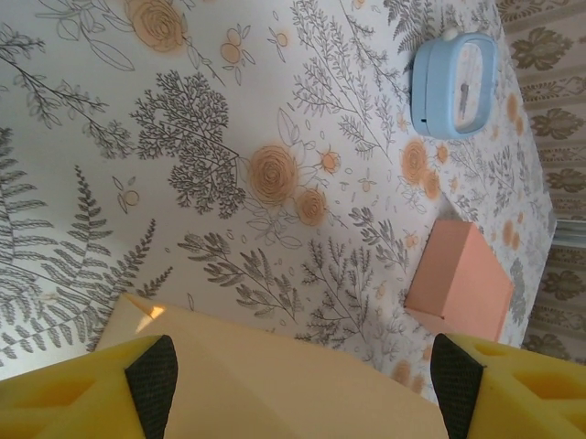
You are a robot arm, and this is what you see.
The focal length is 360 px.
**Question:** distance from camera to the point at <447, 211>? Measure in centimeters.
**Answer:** The depth is 40 cm.

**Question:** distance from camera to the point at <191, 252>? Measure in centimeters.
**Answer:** The depth is 20 cm.

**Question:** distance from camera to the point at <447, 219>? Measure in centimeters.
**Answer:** The depth is 40 cm.

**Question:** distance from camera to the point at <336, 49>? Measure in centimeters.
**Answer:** The depth is 27 cm.

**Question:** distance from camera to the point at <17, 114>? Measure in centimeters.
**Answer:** The depth is 15 cm.

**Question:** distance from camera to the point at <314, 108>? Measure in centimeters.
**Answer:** The depth is 26 cm.

